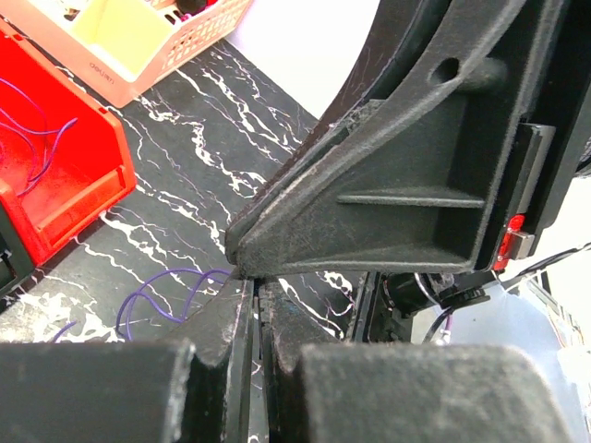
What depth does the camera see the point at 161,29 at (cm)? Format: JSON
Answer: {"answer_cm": 42.3}
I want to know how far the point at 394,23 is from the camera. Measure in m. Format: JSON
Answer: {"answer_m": 0.137}
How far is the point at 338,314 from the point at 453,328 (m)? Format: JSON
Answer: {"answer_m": 0.235}
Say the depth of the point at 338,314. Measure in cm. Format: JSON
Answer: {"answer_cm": 48.9}
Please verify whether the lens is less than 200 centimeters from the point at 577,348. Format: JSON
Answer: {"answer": true}
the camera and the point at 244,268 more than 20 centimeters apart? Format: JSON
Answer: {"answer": false}
